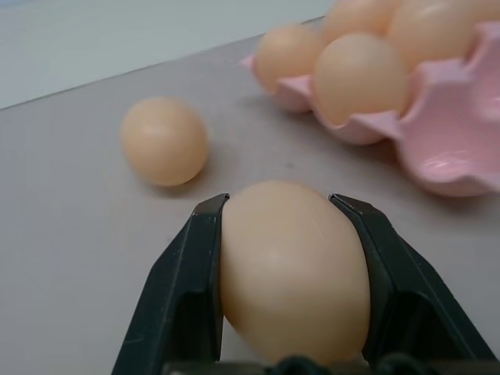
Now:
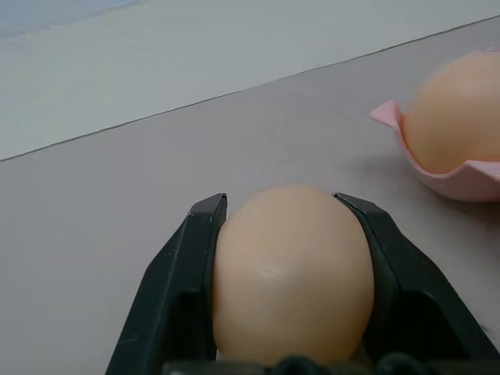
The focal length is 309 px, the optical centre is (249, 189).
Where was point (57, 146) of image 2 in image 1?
[20, 104]
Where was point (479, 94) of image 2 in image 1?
[278, 42]
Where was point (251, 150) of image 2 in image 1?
[170, 95]
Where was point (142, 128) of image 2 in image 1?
[90, 87]
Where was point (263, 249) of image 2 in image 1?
[157, 119]
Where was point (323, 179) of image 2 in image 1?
[215, 107]
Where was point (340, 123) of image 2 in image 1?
[232, 75]
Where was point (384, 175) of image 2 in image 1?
[253, 102]
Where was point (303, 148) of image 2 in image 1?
[205, 91]
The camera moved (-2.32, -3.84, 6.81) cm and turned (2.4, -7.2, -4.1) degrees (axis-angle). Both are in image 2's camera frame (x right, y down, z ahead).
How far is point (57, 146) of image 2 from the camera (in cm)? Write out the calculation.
Same point in image 1: (20, 104)
Lens distortion: small
Without the rotation = (20, 104) rotated by (-2.4, 7.2, 4.1) degrees = (83, 110)
Disparity in y = 110 - 146 = -36 px
Pixels from centre = 110 - 189 = -79 px
Depth = (focal length * move down - pixels from centre * move ahead) / disparity = (309 * (-3.84) - (-79) * 6.81) / (-36) = (-1186.56 - (-537.99)) / (-36) = -648.57 / (-36) = 18.0 cm
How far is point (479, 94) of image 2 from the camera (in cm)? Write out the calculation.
Same point in image 1: (278, 42)
Lens distortion: small
Without the rotation = (278, 42) rotated by (-2.4, 7.2, 4.1) degrees = (327, 58)
Disparity in x = 327 - 479 = -152 px
Pixels from centre = 327 - 249 = 78 px
Depth = (focal length * move right - pixels from centre * move ahead) / disparity = (309 * (-2.32) - 78 * 6.81) / (-152) = (-716.88 - 531.18) / (-152) = -1248.06 / (-152) = 8.2 cm
